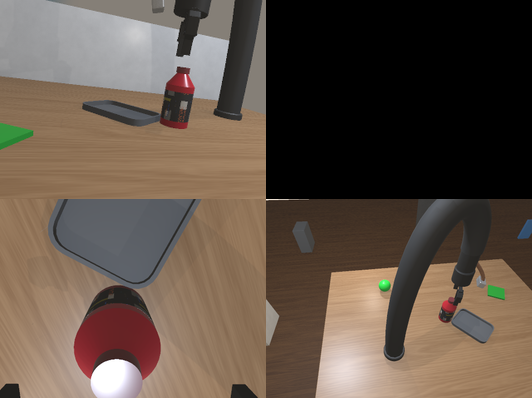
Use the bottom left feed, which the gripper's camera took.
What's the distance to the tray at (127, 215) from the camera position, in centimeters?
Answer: 23.2
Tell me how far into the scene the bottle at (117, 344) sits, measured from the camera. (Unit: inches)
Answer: 5.5
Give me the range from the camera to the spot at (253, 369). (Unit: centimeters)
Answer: 28.7
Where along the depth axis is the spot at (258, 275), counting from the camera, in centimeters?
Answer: 25.9
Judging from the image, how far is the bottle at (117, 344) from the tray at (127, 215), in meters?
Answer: 0.149
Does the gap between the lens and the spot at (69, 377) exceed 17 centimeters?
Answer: Yes.
